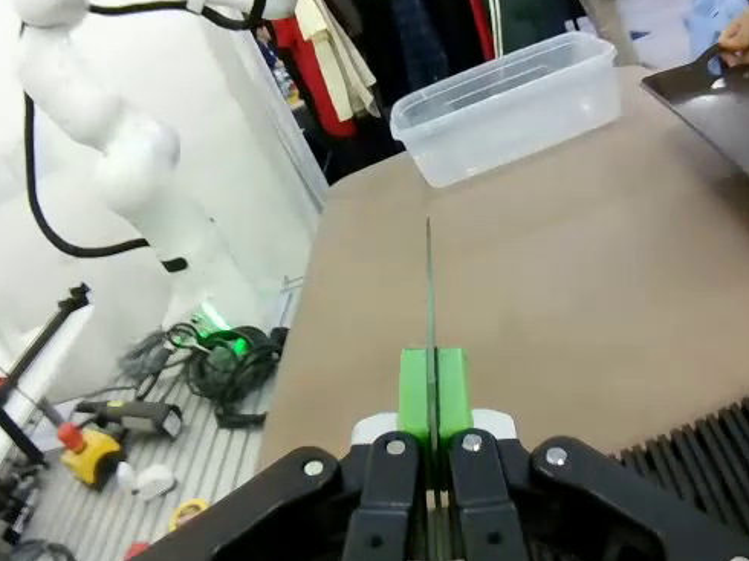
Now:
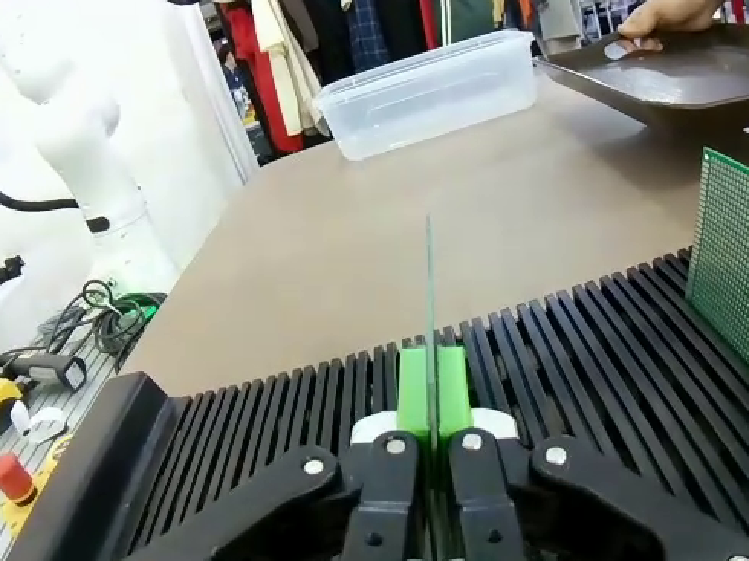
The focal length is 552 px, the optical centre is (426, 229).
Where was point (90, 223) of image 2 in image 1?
[167, 264]
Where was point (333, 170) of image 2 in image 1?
[417, 200]
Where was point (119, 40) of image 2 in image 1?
[156, 43]
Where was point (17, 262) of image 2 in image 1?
[83, 290]
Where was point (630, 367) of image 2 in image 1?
out of view
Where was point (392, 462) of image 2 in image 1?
on the gripper
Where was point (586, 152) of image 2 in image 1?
[687, 192]
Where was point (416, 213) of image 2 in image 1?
[528, 272]
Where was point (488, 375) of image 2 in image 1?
hidden
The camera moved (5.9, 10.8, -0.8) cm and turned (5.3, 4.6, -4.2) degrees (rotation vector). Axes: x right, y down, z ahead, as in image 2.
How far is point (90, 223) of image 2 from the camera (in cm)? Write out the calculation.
Same point in image 1: (167, 264)
Lens distortion: too large to triangulate
Depth ~ 80.1 cm
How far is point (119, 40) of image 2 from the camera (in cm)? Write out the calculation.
Same point in image 1: (156, 43)
Lens distortion: too large to triangulate
Depth ~ 168.3 cm
